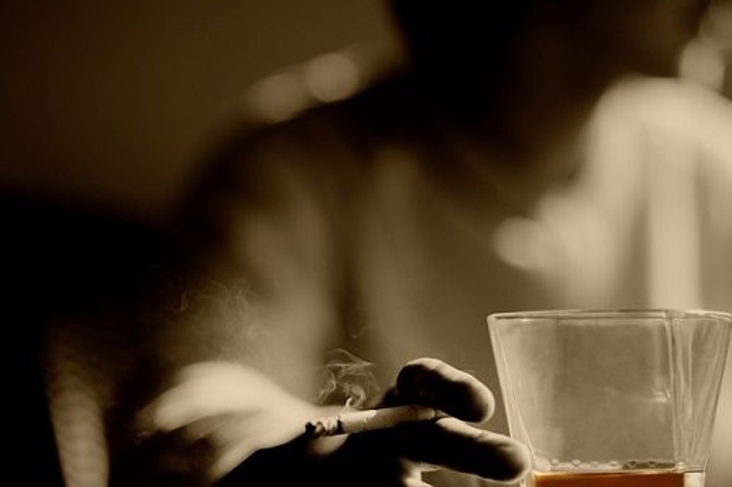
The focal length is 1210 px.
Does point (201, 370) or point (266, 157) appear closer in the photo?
point (201, 370)

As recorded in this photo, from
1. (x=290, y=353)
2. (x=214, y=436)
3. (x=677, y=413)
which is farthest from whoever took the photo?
(x=290, y=353)

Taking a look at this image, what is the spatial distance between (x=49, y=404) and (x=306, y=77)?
17.0 inches

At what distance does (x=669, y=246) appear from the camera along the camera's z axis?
4.14 ft

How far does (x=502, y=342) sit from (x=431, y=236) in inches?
22.0

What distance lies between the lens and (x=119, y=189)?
1.27m

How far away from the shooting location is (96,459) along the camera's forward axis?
4.08ft

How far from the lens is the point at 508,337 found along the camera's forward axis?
0.68 m

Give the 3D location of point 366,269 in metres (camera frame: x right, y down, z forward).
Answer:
(0.00, 0.03, 1.24)

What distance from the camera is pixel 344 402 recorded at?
119cm

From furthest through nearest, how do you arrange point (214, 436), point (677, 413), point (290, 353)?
point (290, 353), point (214, 436), point (677, 413)

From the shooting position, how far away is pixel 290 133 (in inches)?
49.9

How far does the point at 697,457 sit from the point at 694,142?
0.68m

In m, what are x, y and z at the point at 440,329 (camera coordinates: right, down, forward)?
(0.07, 0.09, 1.21)

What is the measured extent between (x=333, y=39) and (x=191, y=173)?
0.21 metres

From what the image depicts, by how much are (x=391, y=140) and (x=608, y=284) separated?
272 millimetres

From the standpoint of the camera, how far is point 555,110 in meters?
1.28

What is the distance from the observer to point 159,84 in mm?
1286

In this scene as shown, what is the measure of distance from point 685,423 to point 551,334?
90 millimetres

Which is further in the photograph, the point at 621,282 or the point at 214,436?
the point at 621,282

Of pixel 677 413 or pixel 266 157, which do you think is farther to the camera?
pixel 266 157

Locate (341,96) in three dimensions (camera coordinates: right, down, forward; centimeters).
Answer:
(-3, -16, 128)

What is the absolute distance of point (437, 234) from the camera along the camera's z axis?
124 centimetres
